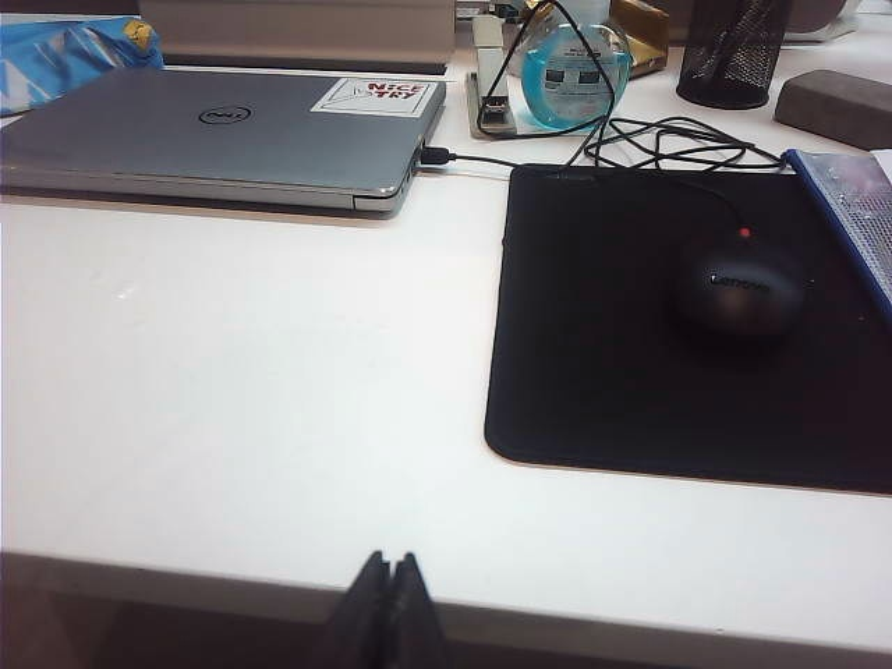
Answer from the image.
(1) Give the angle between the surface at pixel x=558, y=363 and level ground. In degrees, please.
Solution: 0
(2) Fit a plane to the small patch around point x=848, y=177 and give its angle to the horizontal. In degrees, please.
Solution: 1
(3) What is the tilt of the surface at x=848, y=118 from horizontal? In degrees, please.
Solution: 90
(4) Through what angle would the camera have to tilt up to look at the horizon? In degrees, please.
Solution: 39
